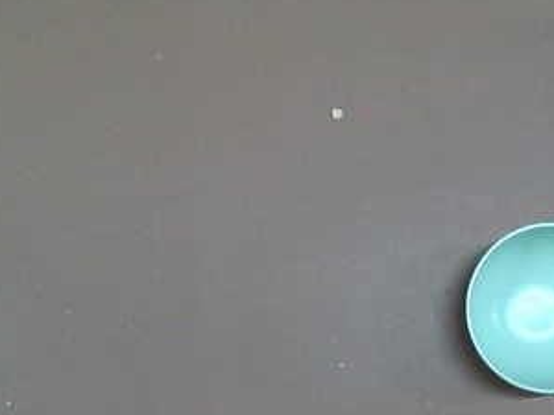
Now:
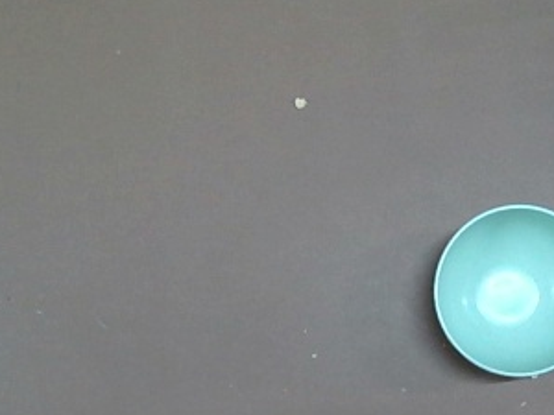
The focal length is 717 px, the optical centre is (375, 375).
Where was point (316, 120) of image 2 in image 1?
[352, 131]
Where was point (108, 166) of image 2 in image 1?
[143, 169]
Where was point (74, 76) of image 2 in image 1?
[114, 79]
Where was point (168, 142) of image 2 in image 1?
[205, 148]
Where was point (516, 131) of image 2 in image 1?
[550, 149]
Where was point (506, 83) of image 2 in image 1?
[543, 102]
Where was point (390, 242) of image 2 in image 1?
[422, 255]
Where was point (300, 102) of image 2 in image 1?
[337, 112]
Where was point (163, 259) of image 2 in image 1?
[195, 263]
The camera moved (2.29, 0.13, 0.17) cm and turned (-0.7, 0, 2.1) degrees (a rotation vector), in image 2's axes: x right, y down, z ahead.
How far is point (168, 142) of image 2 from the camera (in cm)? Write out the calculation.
Match in image 1: (205, 148)
Lens distortion: small
With the camera's turn undone = (205, 148) rotated by (0.7, 0, -2.1) degrees = (196, 145)
Shift in x = 196 - 168 = 28 px
Pixels from centre = 196 - 375 = -179 px
Depth = (focal length · move right - pixels from centre · move ahead) / shift = (717 · 2.29 - (-179) · 0.17) / 28 = (1641.93 - (-30.43)) / 28 = 1672.36 / 28 = 59.7 cm
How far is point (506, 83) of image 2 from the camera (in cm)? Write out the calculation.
Match in image 1: (543, 102)
Lens distortion: small
With the camera's turn undone = (543, 102) rotated by (0.7, 0, -2.1) degrees = (533, 86)
Shift in x = 533 - 506 = 27 px
Pixels from centre = 533 - 375 = 158 px
Depth = (focal length · move right - pixels from centre · move ahead) / shift = (717 · 2.29 - 158 · 0.17) / 27 = (1641.93 - 26.86) / 27 = 1615.07 / 27 = 59.8 cm
